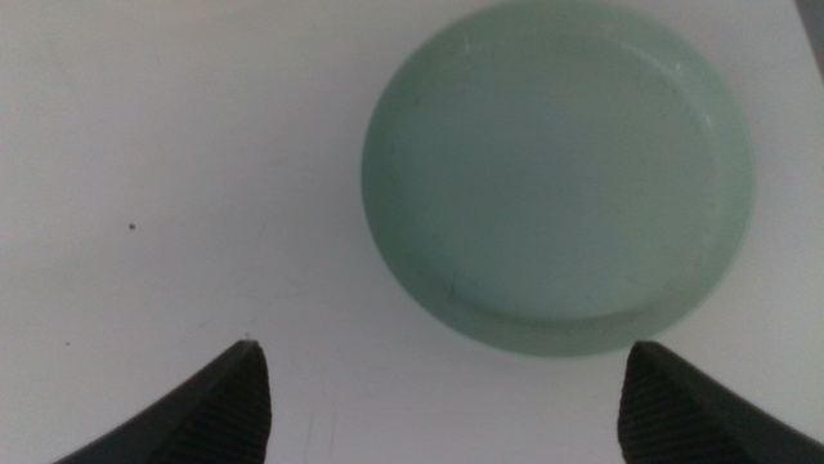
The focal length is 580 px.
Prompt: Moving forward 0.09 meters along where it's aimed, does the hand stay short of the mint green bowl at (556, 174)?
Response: yes

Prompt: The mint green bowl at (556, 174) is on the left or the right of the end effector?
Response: right

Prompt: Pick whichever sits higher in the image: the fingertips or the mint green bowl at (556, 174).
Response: the mint green bowl at (556, 174)

